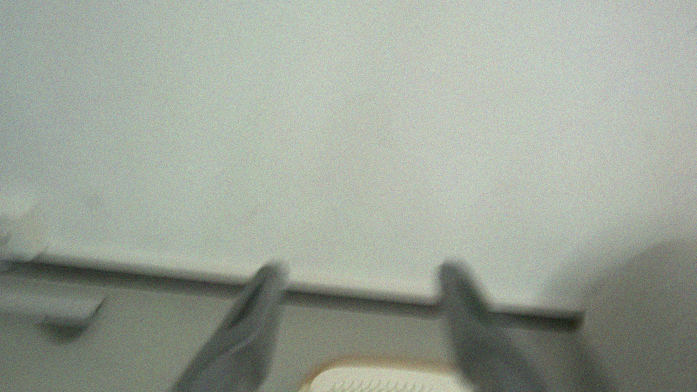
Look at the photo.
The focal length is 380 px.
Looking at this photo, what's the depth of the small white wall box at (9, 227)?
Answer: 61.6 cm.
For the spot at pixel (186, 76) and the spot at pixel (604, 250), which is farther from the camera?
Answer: The spot at pixel (604, 250).
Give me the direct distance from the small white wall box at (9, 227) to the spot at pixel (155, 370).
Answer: 34.4 cm.
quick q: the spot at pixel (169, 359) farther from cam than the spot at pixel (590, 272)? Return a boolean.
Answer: False
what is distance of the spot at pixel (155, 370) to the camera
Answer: 57.6 cm.
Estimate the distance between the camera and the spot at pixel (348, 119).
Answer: 60.2 cm.
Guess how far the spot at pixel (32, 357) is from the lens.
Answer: 56.1 cm.
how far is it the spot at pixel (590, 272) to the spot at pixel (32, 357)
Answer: 101.7 cm.
